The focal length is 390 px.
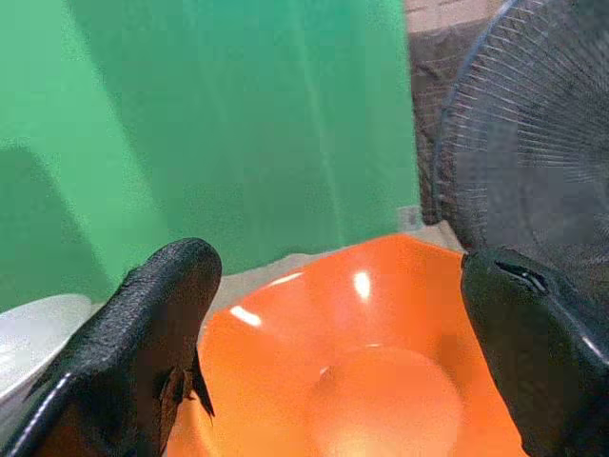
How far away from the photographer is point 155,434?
0.222 feet

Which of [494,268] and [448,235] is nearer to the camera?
[494,268]

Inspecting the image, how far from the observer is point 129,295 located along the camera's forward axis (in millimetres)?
68

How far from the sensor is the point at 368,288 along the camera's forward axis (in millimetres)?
282

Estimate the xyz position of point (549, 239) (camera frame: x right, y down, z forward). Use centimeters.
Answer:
(30.5, 1.5, 48.8)

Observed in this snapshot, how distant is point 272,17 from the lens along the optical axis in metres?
0.311

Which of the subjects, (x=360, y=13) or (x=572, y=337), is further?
(x=360, y=13)

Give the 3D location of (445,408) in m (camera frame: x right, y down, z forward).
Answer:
(0.077, 0.102, 0.216)

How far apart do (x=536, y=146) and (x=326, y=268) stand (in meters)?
0.306

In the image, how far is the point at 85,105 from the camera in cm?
33.2

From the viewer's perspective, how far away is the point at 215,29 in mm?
312

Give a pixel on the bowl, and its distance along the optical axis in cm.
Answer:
[381,371], 25.2 cm

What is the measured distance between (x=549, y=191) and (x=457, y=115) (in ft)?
0.475

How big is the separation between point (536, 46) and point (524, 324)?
1.443ft

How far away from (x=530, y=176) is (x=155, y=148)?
1.337 ft

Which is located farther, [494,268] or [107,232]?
[107,232]

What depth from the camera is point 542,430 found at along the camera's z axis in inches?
2.76

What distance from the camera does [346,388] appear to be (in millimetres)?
248
